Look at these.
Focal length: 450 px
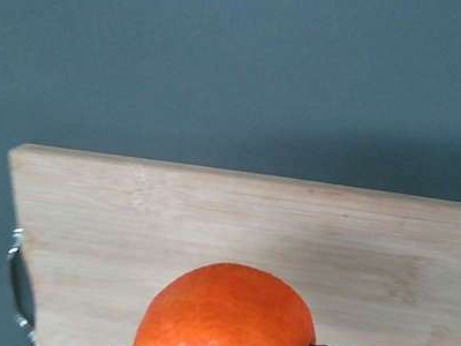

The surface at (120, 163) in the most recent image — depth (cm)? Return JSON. {"estimate_cm": 29.7}
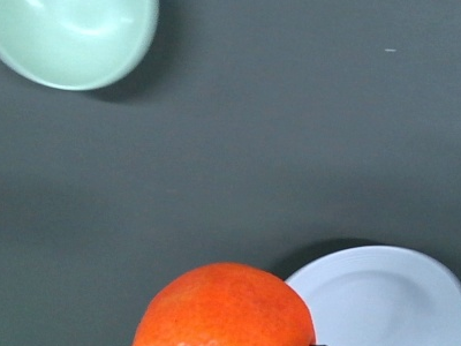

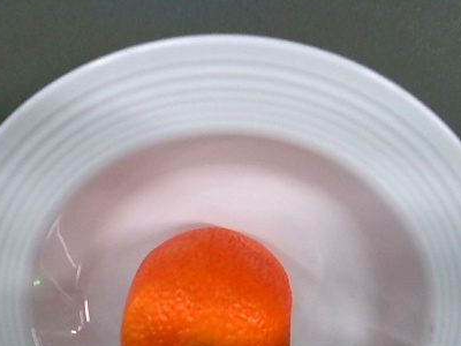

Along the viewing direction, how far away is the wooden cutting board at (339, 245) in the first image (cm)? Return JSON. {"estimate_cm": 28.5}
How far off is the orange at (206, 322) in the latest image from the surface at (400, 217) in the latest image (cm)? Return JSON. {"estimate_cm": 8.4}
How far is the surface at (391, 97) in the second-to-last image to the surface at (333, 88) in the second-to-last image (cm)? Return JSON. {"estimate_cm": 5.4}
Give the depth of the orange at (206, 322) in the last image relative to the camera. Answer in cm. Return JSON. {"estimate_cm": 13.2}
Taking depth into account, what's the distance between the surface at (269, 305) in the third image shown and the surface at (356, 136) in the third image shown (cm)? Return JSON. {"estimate_cm": 6.5}
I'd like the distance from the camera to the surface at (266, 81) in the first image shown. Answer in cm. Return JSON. {"estimate_cm": 27.6}
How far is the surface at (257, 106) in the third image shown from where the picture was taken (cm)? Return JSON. {"estimate_cm": 15.4}
